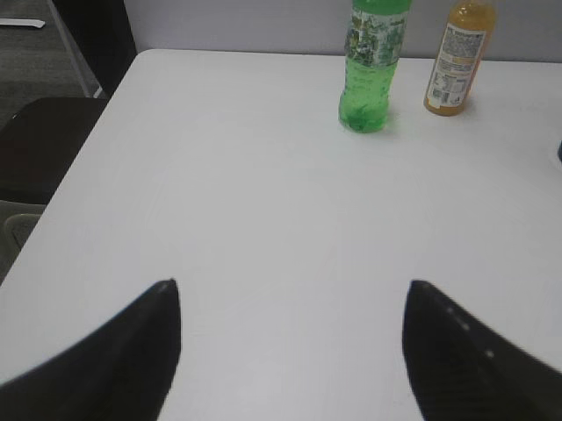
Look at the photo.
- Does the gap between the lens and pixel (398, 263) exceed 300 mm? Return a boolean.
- true
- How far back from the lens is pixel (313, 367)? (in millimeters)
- 354 mm
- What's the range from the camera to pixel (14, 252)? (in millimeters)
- 988 mm
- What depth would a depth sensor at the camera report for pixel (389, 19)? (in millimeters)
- 455 mm
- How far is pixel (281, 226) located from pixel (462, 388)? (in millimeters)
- 372 mm
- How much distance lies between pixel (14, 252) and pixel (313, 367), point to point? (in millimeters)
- 899 mm
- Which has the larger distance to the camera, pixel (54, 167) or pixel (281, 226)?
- pixel (54, 167)
